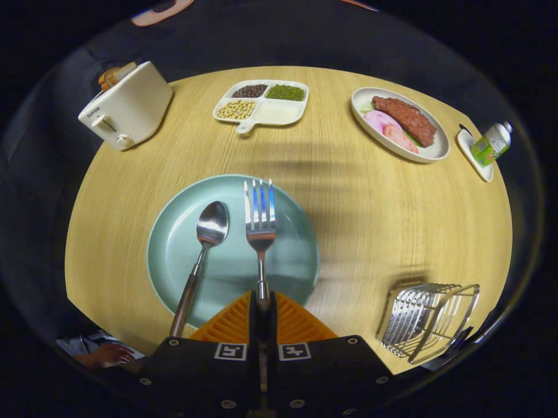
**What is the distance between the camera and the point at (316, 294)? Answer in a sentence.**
From the viewpoint of this photo, the point at (316, 294) is 19.9 centimetres away.

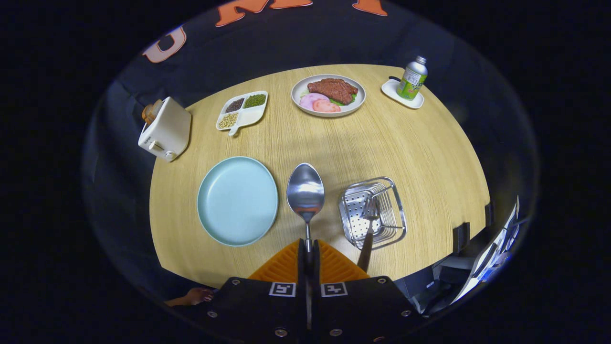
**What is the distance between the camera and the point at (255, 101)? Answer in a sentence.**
From the viewpoint of this photo, the point at (255, 101) is 40.7 centimetres away.

